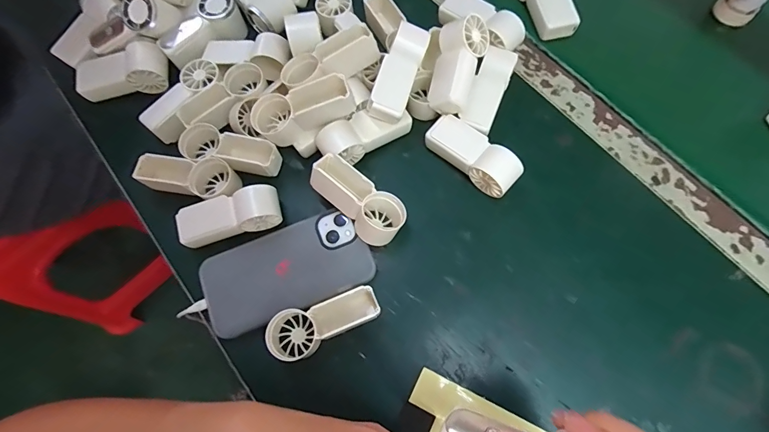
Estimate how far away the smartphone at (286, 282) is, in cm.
35.4
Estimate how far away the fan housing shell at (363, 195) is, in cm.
35.5
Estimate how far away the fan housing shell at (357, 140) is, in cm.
38.4
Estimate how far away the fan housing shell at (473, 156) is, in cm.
37.5
